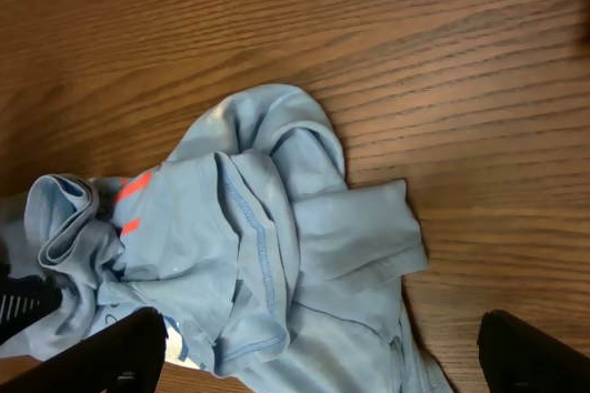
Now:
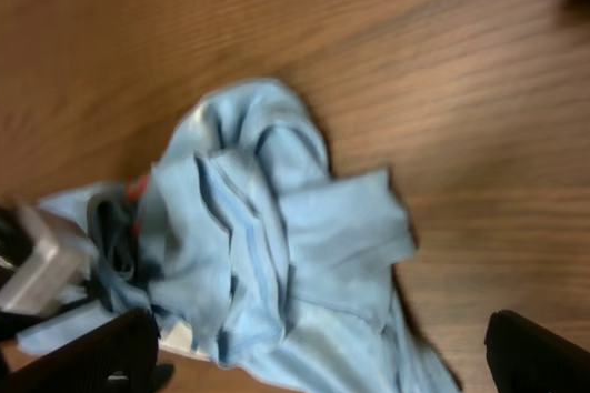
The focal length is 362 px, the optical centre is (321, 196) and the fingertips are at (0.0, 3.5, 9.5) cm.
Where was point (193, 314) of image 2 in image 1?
[187, 320]
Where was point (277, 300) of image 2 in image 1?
[285, 307]
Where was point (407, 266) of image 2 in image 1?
[414, 278]
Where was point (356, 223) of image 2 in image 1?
[370, 233]
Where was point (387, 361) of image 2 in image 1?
[393, 374]
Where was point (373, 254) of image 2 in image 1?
[386, 265]
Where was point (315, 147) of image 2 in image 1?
[334, 153]
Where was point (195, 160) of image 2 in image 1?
[214, 158]
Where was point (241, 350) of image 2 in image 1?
[237, 358]
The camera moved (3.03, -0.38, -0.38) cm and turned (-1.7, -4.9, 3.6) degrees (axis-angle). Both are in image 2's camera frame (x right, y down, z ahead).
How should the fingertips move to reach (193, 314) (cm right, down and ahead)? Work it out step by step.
In image 1: (187, 320)
Lens distortion: small
Without the rotation = (187, 320) rotated by (1.7, 4.9, -3.6) degrees = (230, 312)
Parallax in x = 230 - 193 = 37 px
Pixels from centre = 230 - 321 = -91 px
Depth = (focal length × move right - pixels from centre × move ahead) / parallax = (362 × 3.03 - (-91) × (-0.38)) / 37 = (1096.86 - 34.58) / 37 = 1062.28 / 37 = 28.7 cm
Right of the camera ≈ -10.1 cm
Down from the camera ≈ 9.5 cm
From the fingertips = (right, down, depth) - fingertips = (-10.1, 9.5, 28.7) - (0.0, 3.5, 9.5) = (-10.1, 6.0, 19.2) cm
Would closing now pinch that exact spot? no
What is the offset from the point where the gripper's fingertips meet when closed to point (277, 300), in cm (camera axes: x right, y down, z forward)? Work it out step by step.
In image 1: (285, 307)
Lens distortion: small
Without the rotation = (285, 307) rotated by (1.7, 4.9, -3.6) degrees = (323, 296)
Parallax in x = 323 - 277 = 46 px
Pixels from centre = 323 - 321 = 2 px
Depth = (focal length × move right - pixels from centre × move ahead) / parallax = (362 × 3.03 - 2 × (-0.38)) / 46 = (1096.86 - (-0.76)) / 46 = 1097.62 / 46 = 23.9 cm
Right of the camera = (x - centre x) × depth / focal length = (277 - 321) × 23.9 / 362 = -2.9 cm
Down from the camera = (y - centre y) × depth / focal length = (300 - 196) × 23.9 / 362 = 6.9 cm
From the fingertips = (right, down, depth) - fingertips = (-2.9, 6.9, 23.9) - (0.0, 3.5, 9.5) = (-2.9, 3.4, 14.4) cm
Would closing now pinch that exact spot? no
